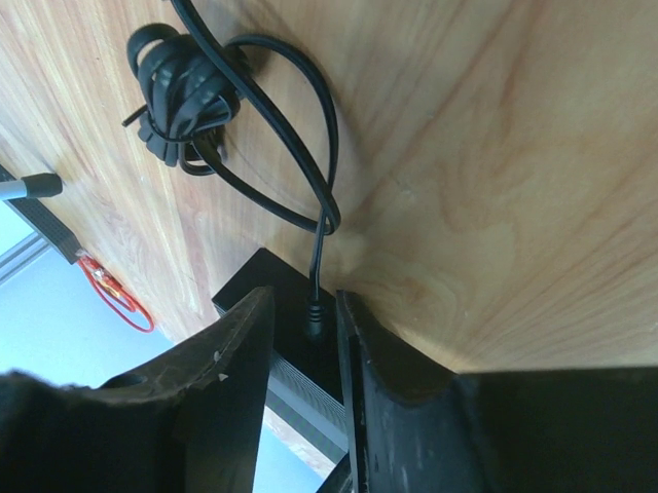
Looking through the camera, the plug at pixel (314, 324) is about 5.8 inches away.
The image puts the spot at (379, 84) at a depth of 3.1 inches.
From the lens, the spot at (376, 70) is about 3.0 inches away.
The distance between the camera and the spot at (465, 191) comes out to 3.2 inches.
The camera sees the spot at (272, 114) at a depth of 3.5 inches.
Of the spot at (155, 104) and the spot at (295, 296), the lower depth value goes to the spot at (155, 104).
